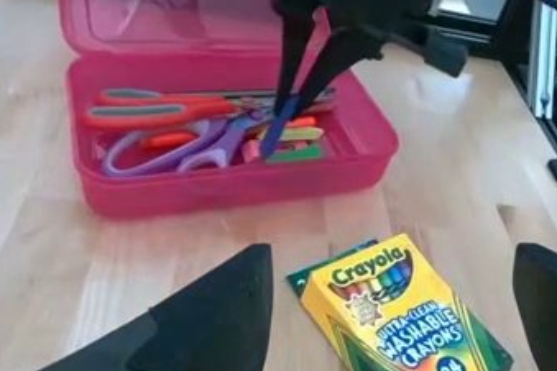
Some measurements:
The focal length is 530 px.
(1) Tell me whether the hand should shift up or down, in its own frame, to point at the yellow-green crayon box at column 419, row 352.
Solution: It's down in the gripper's frame.
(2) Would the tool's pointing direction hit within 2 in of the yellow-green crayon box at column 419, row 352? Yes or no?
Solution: no
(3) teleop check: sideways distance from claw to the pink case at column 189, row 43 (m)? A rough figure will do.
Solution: 0.14 m left.
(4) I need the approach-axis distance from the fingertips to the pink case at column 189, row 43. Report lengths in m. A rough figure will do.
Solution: 0.34 m ahead.
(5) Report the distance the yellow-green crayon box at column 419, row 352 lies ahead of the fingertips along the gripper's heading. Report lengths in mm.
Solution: Around 133 mm forward.
